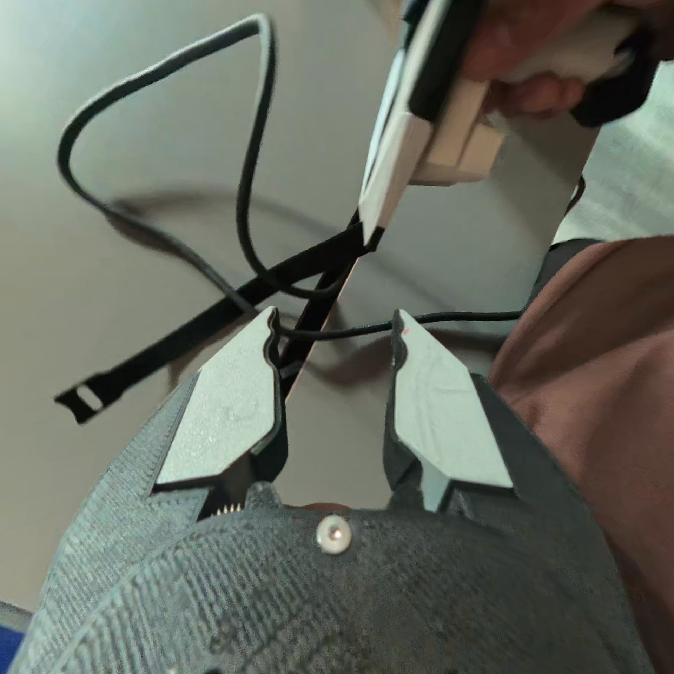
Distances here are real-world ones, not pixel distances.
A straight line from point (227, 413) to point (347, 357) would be 16.5 cm long.
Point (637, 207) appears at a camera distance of 112.8 cm.
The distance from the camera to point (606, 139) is 112.5 cm.
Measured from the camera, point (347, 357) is 23.8 cm away.
